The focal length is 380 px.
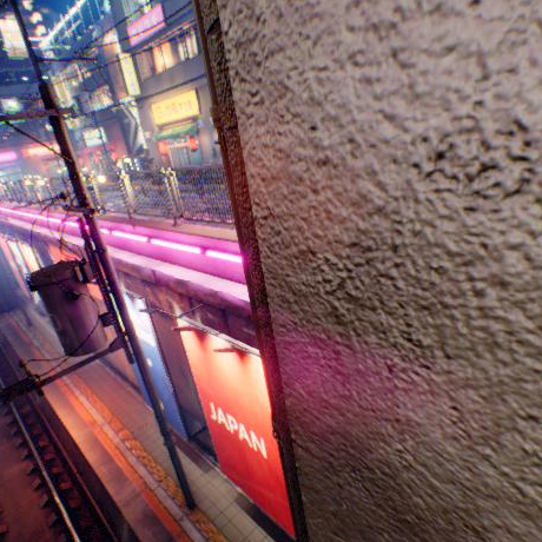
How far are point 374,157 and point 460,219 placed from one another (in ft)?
0.82

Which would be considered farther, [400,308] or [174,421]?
[174,421]

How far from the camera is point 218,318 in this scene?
7536 mm

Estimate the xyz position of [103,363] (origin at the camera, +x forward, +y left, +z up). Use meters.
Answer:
(17.21, 7.95, -4.42)

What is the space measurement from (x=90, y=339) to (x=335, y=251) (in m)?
6.75

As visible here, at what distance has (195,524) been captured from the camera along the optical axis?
9.06m

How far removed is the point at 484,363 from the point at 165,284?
8.06 m

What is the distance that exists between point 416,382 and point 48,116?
6907mm

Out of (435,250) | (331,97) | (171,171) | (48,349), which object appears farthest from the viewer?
(48,349)

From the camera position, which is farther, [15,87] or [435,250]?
[15,87]

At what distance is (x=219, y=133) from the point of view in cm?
246

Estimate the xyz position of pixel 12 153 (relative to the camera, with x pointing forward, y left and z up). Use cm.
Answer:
(5121, 3515, 1567)

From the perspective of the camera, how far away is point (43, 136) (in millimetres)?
44976

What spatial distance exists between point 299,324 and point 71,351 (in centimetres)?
666

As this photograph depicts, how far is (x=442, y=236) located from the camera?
0.89 metres

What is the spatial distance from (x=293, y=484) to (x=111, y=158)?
147 ft

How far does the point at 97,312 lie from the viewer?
6931 millimetres

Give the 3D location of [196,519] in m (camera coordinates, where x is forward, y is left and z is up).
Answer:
(9.20, 1.95, -6.44)

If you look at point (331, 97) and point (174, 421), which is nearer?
point (331, 97)

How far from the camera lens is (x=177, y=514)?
30.8 feet

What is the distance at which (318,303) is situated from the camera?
1270 mm

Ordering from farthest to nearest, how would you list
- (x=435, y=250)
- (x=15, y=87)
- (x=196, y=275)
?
(x=15, y=87)
(x=196, y=275)
(x=435, y=250)

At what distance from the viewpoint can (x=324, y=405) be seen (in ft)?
4.74
